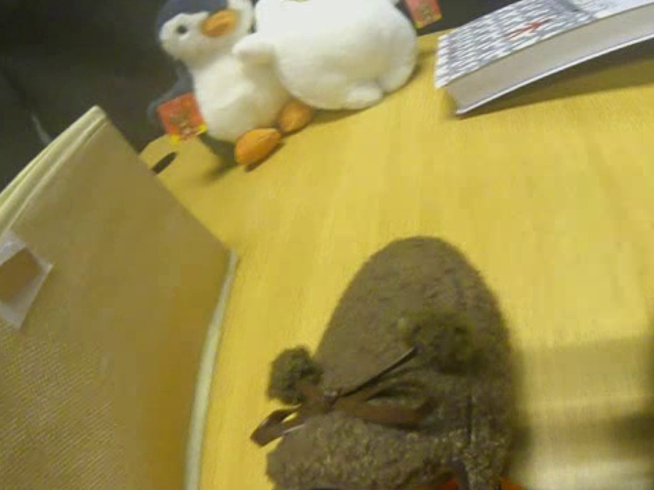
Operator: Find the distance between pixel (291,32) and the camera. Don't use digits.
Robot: thirty-nine centimetres
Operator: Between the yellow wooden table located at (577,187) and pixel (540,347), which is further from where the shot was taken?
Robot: the yellow wooden table located at (577,187)
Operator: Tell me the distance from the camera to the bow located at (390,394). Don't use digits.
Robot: fourteen centimetres
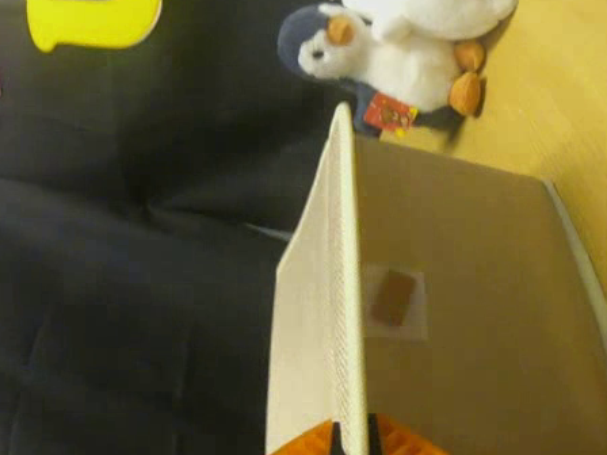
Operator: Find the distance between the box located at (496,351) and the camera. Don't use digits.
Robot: eighteen centimetres
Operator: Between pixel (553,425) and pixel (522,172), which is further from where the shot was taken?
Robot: pixel (522,172)
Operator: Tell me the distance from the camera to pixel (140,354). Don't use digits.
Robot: eighty-three centimetres
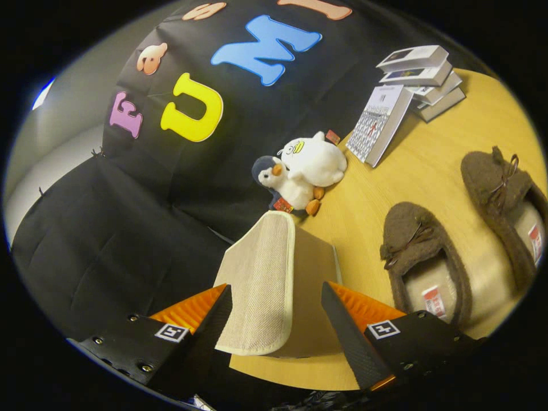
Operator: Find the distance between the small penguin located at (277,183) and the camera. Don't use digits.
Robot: fifty-two centimetres
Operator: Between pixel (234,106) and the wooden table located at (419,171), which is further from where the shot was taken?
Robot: pixel (234,106)
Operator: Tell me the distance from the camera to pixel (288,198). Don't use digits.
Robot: fifty-three centimetres
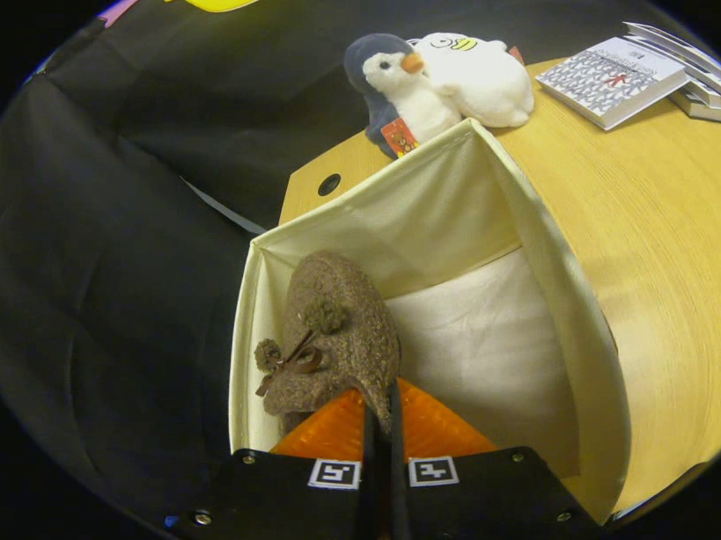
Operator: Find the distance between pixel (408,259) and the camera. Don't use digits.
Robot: twenty-four centimetres
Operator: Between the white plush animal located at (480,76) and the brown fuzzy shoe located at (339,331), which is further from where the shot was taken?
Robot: the white plush animal
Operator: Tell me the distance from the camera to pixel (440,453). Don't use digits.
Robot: eight centimetres
